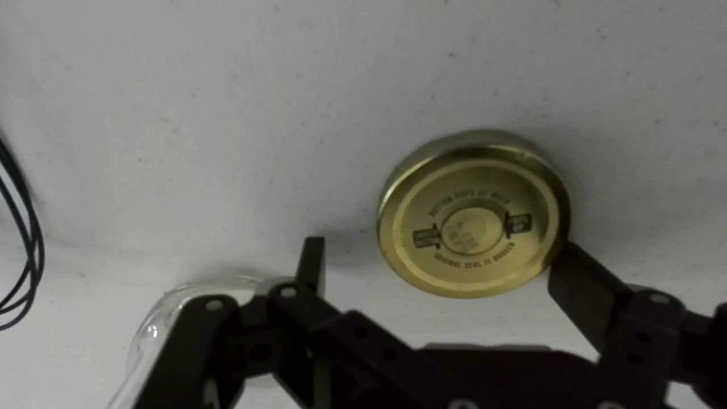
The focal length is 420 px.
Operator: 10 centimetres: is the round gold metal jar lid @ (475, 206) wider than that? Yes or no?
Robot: No.
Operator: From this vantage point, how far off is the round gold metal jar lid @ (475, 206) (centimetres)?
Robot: 14 centimetres.
